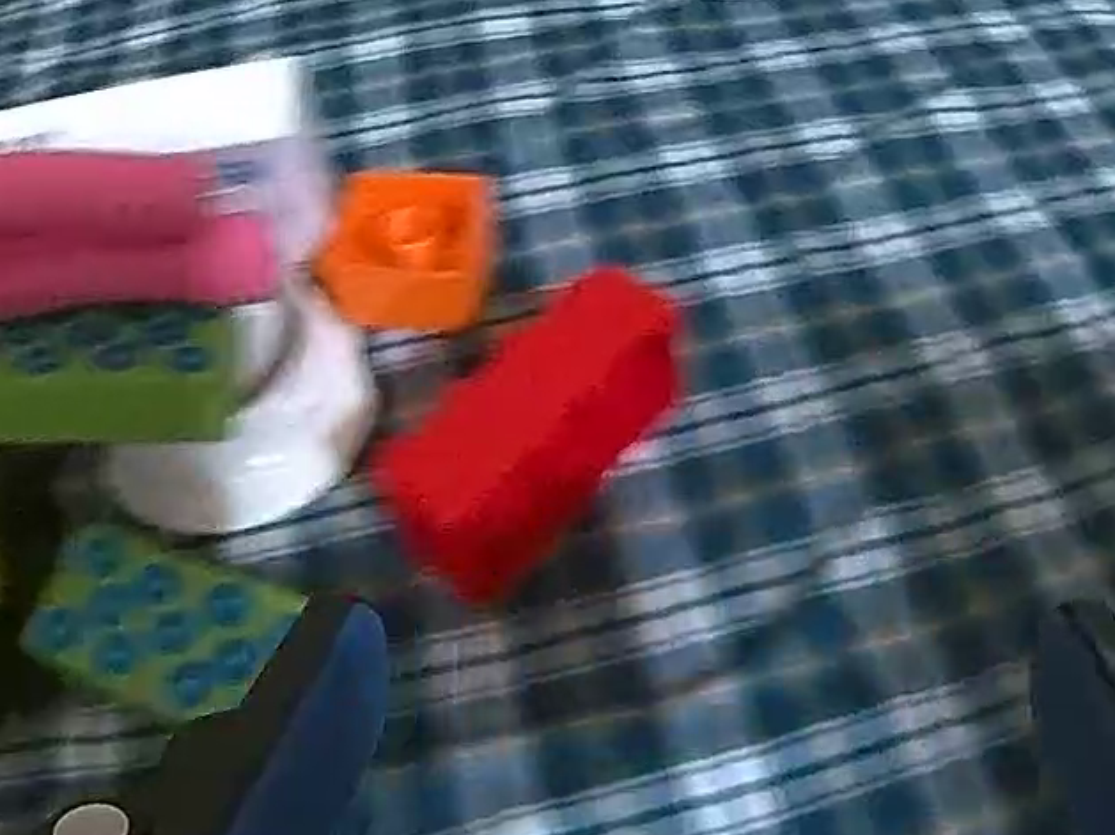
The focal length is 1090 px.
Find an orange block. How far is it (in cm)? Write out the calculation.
Location: (417, 245)
Edge pixels: (322, 248), (497, 257)
Span in pixels = √((497 - 322)² + (257 - 248)²) = 175 px
Actual span ≈ 3.9 cm
Distance = focal length · actual span / span in pixels = 1090 · 3.9 / 175 = 24.3 cm
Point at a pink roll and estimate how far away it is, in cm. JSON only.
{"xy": [71, 236], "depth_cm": 17.4}
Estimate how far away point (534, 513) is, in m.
0.195
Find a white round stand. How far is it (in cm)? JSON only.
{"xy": [257, 458], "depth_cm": 20.4}
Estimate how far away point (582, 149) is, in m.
0.282
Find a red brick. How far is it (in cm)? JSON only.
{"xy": [532, 431], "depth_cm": 18.7}
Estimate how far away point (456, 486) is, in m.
0.179
